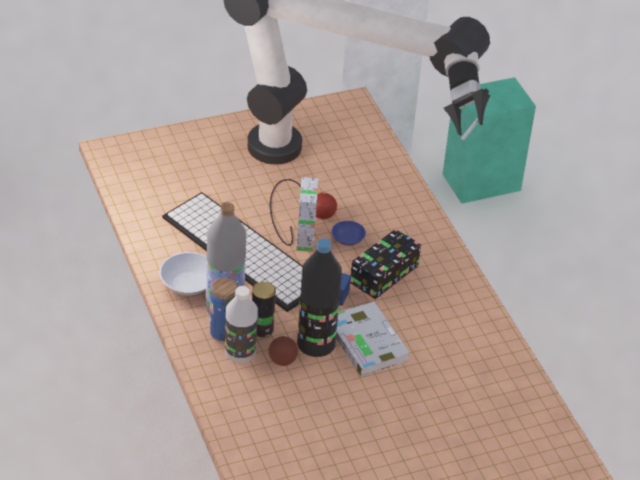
Prompt: Report the depth value at the bottle at pixel (241, 327).
Response: ~3.84 m.

Prompt: Find which of the box at pixel (385, 263) and pixel (528, 155) lies farther from the camera.
Response: Pixel (528, 155).

Prompt: Give the depth of the bowl at pixel (185, 273) relative to the camera.
Response: ~4.11 m.

Prompt: Please tell me the depth of pixel (598, 14) as seen from the camera.
Response: ~6.44 m.

Prompt: The ball at pixel (283, 351) — depth?
Response: ~3.87 m.

Prompt: Can you tell if pixel (160, 357) is closer to the camera than pixel (99, 114)?
Response: Yes.

